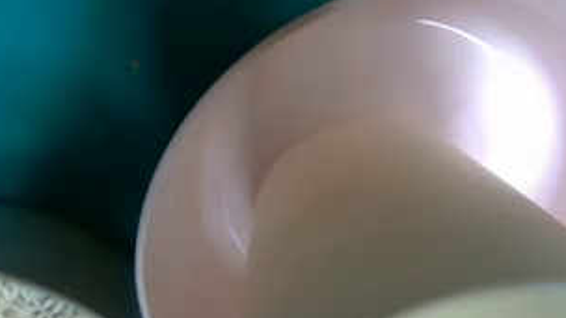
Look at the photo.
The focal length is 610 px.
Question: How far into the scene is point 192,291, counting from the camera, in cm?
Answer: 13.3 centimeters

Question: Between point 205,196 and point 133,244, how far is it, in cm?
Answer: 4.2 centimeters

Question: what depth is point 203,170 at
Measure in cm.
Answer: 13.6 centimeters

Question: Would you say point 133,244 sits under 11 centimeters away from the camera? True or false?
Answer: False

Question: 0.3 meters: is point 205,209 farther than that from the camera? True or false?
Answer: False

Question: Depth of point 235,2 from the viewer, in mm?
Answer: 144 millimeters

